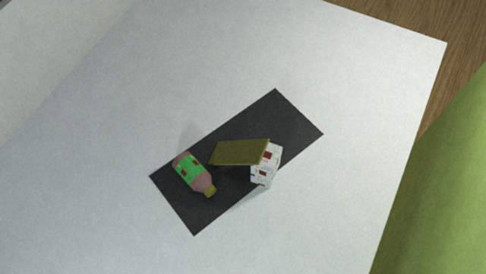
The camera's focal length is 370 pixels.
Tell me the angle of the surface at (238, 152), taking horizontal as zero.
39 deg
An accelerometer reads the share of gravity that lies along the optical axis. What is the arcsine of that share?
62 deg
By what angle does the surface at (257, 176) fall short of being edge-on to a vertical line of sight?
0 deg
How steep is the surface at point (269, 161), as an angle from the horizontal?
0 deg
